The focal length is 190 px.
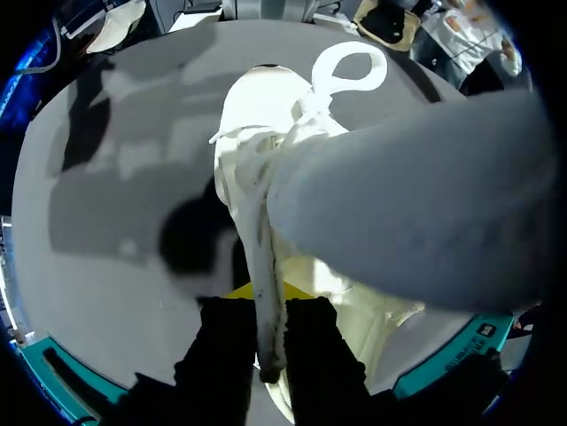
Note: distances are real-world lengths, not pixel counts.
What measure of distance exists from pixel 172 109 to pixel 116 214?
5.08 inches

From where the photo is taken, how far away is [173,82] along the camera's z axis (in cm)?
16.2

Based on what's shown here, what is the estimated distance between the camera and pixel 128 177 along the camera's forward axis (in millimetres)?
150

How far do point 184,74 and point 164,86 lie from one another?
1.17 inches

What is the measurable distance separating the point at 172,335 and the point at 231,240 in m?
0.127

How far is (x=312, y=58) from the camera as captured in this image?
18.7 centimetres

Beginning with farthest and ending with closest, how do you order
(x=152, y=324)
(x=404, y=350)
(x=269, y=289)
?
(x=404, y=350)
(x=152, y=324)
(x=269, y=289)

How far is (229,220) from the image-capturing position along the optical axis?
16.0 cm

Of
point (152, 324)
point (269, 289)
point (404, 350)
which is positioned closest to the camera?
point (269, 289)

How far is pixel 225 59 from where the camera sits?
17.3cm

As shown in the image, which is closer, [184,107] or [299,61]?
[184,107]

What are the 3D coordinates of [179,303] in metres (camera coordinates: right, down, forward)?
(-0.094, 0.087, 0.148)

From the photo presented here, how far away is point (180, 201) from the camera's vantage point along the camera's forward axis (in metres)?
0.156

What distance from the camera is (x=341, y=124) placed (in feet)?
0.595

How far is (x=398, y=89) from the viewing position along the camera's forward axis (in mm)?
202

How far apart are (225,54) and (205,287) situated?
276 millimetres

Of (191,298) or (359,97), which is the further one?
(359,97)

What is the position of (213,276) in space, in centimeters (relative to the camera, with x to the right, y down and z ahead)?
(-5.8, 5.7, 15.4)

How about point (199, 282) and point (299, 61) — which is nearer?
point (199, 282)

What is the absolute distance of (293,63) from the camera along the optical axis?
0.182m

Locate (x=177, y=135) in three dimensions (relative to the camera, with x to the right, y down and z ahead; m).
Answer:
(-0.102, -0.078, 0.160)

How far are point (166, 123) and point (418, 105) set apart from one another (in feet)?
1.202
